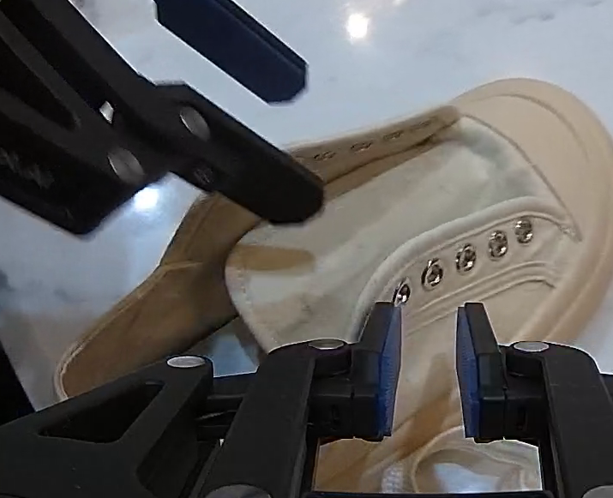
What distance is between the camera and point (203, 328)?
22.5 centimetres

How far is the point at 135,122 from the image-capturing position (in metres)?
0.129

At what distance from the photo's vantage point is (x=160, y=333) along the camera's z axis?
20.8 centimetres

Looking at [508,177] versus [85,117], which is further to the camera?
[508,177]

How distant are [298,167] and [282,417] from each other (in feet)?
0.329

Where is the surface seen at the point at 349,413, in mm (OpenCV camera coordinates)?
(6, 25, 94)

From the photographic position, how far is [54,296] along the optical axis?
0.282 m

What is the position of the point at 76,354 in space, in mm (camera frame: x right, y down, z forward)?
(-64, 30, 168)

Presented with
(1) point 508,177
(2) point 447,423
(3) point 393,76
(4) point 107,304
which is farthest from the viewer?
(3) point 393,76

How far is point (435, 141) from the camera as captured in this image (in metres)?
0.235

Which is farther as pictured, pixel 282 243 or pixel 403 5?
pixel 403 5

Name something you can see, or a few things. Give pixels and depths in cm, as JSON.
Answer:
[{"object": "shoe", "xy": [519, 171], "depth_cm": 22.4}]

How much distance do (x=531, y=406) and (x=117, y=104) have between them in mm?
96

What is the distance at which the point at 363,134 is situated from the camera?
209 mm

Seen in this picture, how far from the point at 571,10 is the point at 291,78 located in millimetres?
250

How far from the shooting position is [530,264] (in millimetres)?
209

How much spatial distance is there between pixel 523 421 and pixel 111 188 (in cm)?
8.4

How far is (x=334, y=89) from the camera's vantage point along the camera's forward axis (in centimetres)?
32.8
